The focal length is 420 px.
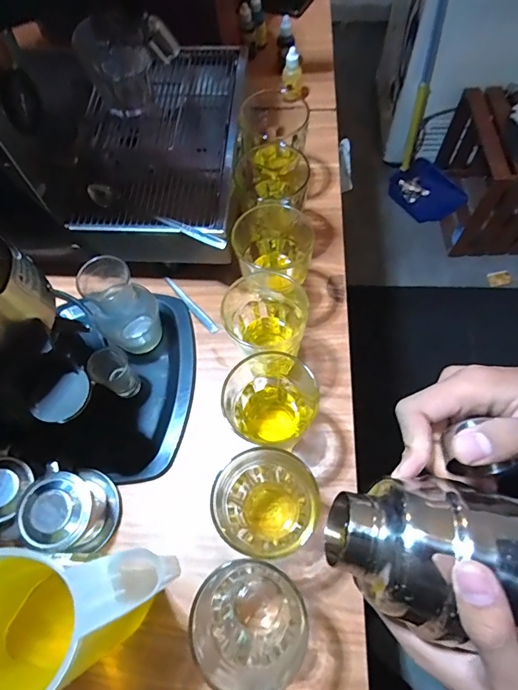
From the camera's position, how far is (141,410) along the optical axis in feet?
1.713

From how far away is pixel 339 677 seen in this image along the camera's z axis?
401 millimetres

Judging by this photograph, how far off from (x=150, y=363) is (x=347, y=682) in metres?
0.398

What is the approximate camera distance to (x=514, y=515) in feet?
0.756

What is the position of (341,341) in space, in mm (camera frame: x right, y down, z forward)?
(105, -4, 540)

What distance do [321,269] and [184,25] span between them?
1.260 ft

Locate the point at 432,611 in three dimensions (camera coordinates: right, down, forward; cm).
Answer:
(8.7, 13.3, 21.3)

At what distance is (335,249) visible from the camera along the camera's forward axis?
605 mm

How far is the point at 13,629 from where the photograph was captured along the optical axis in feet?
1.242

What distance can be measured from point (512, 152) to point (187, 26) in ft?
4.435

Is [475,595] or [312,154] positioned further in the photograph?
[312,154]

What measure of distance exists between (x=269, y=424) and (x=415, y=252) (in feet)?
5.502

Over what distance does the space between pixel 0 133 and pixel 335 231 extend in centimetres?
41.4

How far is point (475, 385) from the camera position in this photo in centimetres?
24.9

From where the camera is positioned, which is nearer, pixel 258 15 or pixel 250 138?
pixel 250 138

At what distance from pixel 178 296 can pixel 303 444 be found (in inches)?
10.24

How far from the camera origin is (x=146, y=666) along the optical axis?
0.412 m

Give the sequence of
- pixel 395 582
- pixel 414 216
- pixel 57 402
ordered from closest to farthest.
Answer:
pixel 395 582 < pixel 57 402 < pixel 414 216

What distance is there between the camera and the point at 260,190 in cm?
57.5

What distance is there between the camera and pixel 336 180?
2.142ft

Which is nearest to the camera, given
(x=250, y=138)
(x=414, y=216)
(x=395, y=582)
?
(x=395, y=582)

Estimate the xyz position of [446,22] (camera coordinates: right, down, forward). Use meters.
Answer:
(0.617, -1.063, 1.401)

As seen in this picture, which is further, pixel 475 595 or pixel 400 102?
pixel 400 102
